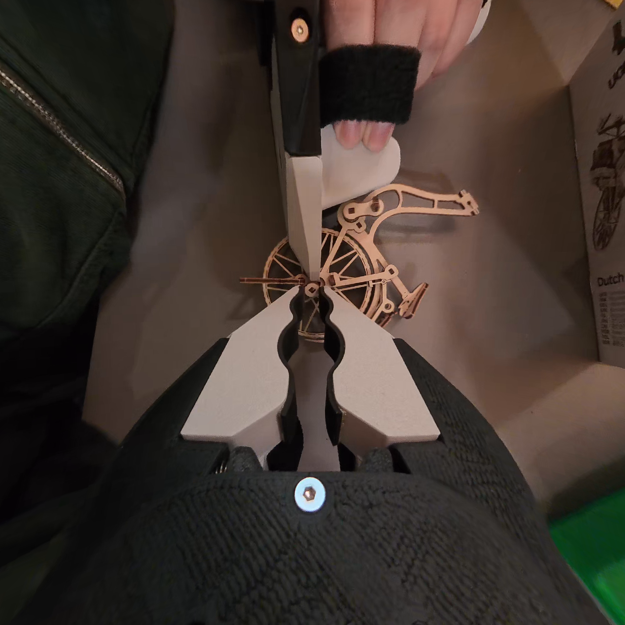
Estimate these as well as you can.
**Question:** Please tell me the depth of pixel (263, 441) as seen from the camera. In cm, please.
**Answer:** Approx. 6.9 centimetres.

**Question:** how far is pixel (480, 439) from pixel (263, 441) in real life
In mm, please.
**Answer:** Approx. 54 millimetres.

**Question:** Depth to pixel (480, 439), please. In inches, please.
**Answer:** Approx. 2.5 inches.

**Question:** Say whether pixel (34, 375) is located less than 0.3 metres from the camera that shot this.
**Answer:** Yes.

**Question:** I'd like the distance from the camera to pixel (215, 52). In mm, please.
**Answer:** Approx. 192 millimetres.

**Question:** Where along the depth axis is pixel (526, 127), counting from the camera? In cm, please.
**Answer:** Approx. 15.8 centimetres.

